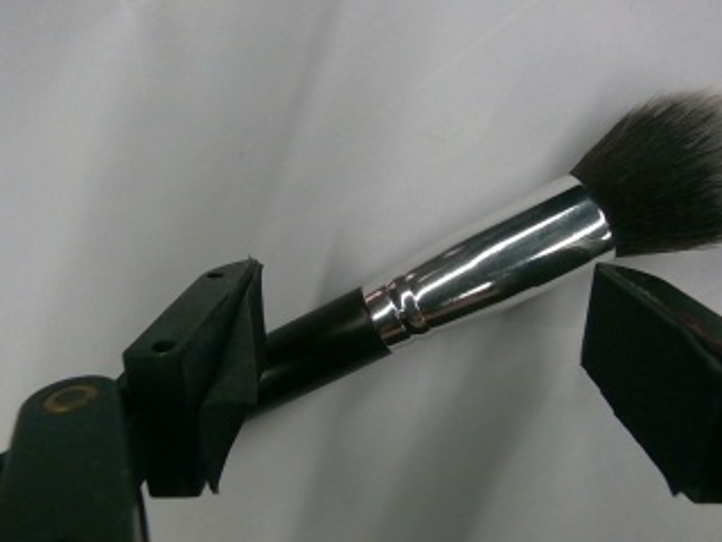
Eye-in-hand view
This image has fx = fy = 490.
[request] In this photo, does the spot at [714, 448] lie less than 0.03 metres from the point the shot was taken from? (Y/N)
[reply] N
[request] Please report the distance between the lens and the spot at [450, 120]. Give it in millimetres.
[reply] It's roughly 114 millimetres from the lens.
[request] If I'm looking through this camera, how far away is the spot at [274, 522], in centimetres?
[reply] Roughly 12.6 centimetres.
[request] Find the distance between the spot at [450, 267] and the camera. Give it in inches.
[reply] Roughly 3.9 inches from the viewpoint.
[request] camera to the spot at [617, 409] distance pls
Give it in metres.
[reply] Close to 0.083 metres.
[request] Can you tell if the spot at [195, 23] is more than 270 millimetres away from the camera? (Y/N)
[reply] N
